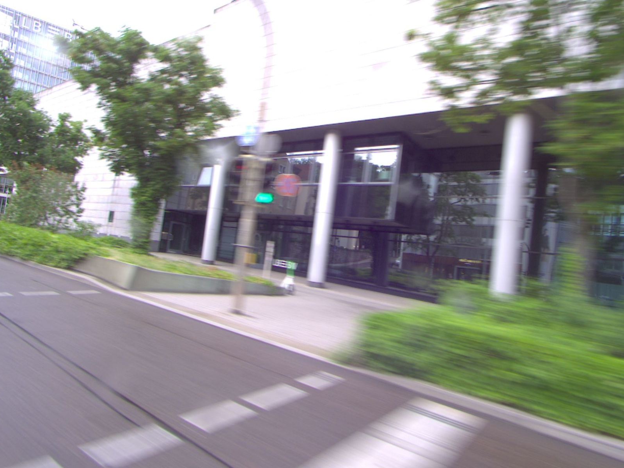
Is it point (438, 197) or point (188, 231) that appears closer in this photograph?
point (438, 197)

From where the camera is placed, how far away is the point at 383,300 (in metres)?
15.0

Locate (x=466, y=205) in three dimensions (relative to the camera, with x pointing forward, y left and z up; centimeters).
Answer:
(1593, -655, 115)

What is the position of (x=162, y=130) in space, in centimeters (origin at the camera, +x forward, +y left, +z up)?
(1311, 491, 327)

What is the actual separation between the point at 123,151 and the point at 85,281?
7701mm

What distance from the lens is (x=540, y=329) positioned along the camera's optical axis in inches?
242

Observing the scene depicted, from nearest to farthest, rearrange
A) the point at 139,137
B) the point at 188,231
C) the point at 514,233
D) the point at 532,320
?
the point at 532,320 < the point at 514,233 < the point at 139,137 < the point at 188,231

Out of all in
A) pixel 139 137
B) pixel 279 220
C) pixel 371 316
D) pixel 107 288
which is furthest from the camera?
pixel 279 220

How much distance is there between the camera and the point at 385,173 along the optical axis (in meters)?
16.1

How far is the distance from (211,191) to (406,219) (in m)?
10.7

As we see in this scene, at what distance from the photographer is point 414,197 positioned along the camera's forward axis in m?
17.3

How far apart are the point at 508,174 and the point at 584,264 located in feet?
20.0

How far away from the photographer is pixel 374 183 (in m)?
16.1

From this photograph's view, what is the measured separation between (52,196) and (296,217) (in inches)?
414

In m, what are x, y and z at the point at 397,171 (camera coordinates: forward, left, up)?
(15.49, -3.51, 2.46)

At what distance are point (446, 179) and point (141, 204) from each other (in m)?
12.3

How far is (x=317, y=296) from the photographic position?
44.2 feet

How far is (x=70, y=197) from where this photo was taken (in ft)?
57.8

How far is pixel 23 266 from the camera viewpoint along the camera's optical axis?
10059mm

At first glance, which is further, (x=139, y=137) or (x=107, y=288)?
(x=139, y=137)

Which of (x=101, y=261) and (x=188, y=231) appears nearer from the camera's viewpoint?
(x=101, y=261)

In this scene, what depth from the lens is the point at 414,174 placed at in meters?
17.7

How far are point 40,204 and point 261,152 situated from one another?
1562 centimetres
